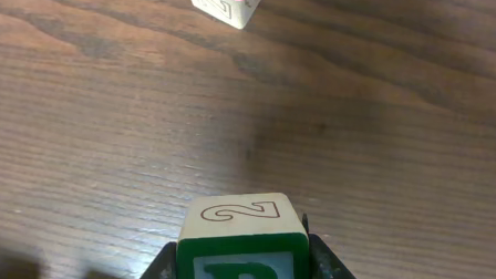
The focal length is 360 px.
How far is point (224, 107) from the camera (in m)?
0.18
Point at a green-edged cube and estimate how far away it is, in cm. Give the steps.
Position in the image: (244, 243)
Edges: (177, 267), (308, 267)
Size in the image = 308 - 177 = 131 px
Physical size ≈ 2.9 cm
Distance from the camera = focal length × physical size / size in the image = 360 × 2.9 / 131 = 8.0 cm
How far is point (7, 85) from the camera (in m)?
0.18
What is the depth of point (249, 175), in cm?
17.4
